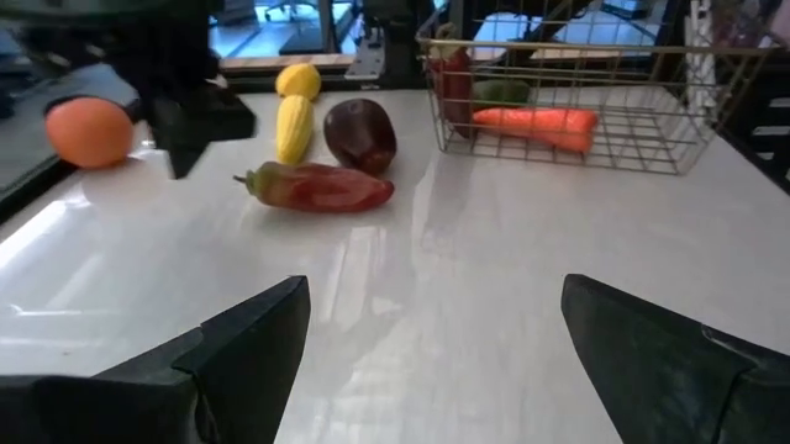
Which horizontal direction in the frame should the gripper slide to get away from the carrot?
Left.

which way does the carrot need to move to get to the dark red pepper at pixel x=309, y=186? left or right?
Left.

